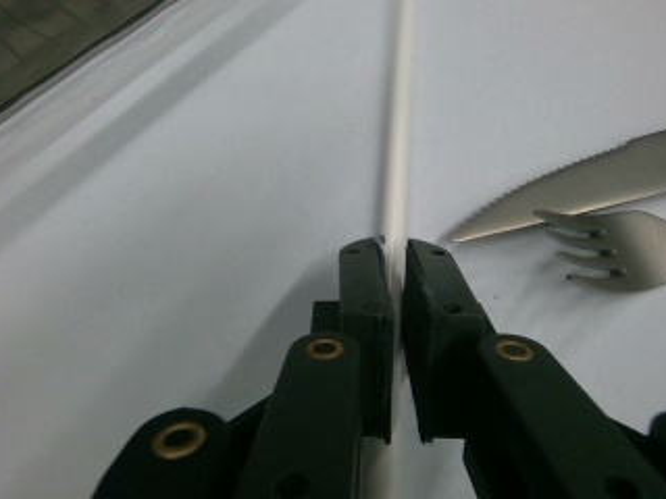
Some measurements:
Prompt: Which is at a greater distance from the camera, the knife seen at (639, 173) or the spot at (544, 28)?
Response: the spot at (544, 28)

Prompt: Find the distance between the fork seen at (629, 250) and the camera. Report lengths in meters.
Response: 0.123 meters

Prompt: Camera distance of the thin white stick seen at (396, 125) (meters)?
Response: 0.138 meters

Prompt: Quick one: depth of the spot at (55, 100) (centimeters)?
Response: 13.4 centimeters

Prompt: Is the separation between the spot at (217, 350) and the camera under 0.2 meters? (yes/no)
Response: yes

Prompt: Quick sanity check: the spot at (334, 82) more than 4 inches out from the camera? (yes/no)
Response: yes

